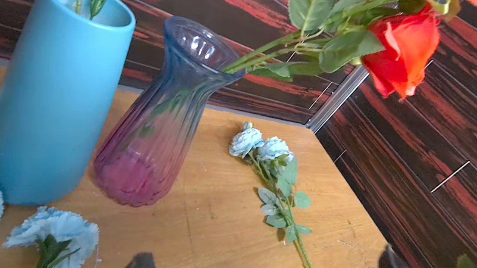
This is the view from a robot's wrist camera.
If the arm picks up the purple vase at (138, 161) and sets it down on the blue vase at (52, 105), is its sideways motion in the image leftward?
[A] yes [B] no
Answer: [A] yes
Reading the photo right to left like a line of Arabic text, do you come to the red rose at (409, 34) before or after the photo's centre?
[A] after [B] before
Answer: [B] before
If this photo were rotated 180 degrees, which side of the red rose at (409, 34) would the blue vase at (52, 105) be on: left or right?
[A] left [B] right
Answer: [B] right
After a horizontal flip of this frame, like a selfie preview, where would the purple vase at (138, 161) appear: right or left?
[A] right [B] left
Answer: [A] right
If this picture were rotated 90 degrees clockwise, which of the red rose at (409, 34) or the purple vase at (138, 161) would be further left?
[A] the red rose [B] the purple vase
Answer: [B] the purple vase
